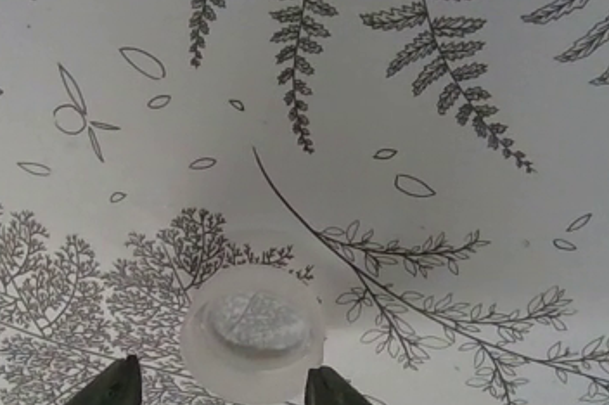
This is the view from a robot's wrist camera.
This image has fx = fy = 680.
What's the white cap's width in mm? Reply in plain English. I'd put it at 35 millimeters.
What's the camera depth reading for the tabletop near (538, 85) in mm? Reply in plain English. Close to 125 millimeters.
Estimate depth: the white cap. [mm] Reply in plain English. Its depth is about 165 millimeters.
